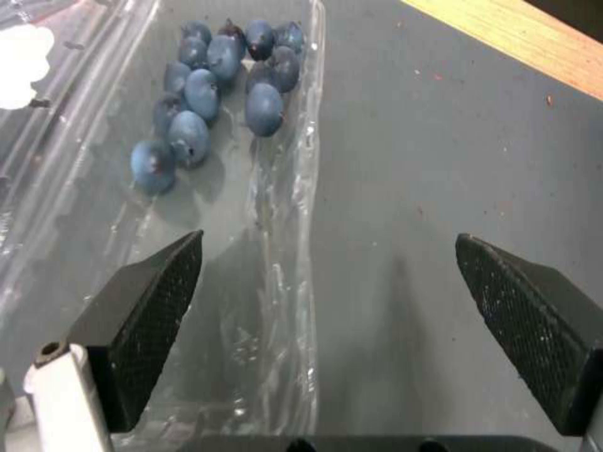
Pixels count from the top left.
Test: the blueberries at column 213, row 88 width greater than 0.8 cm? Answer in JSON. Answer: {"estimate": true}
